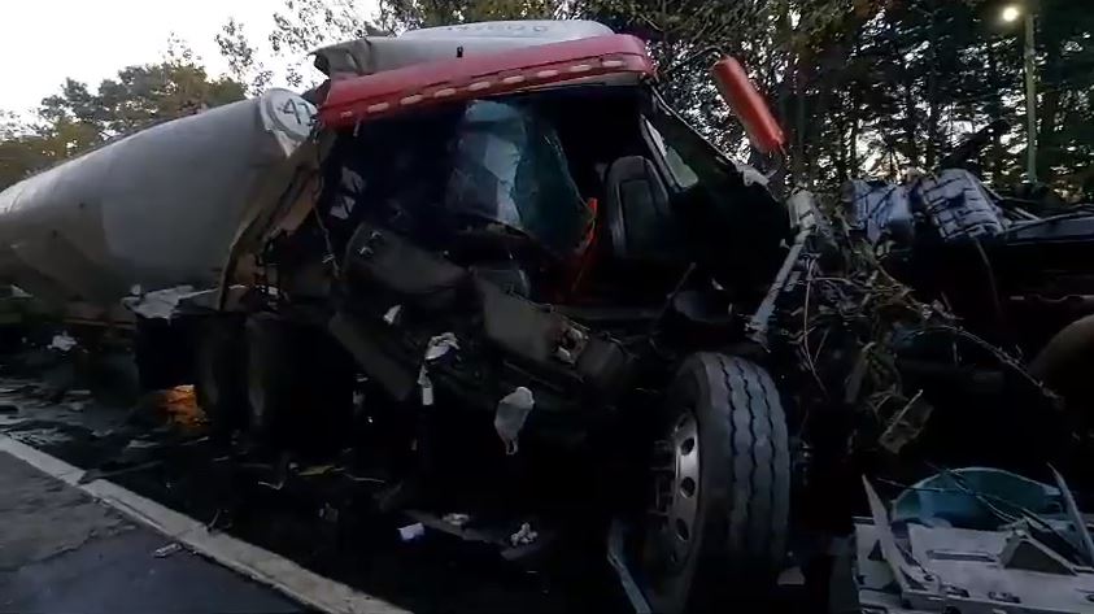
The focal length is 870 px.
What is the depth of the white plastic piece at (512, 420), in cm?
336.3
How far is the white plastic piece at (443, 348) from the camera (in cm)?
379.2
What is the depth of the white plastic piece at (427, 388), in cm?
393.8
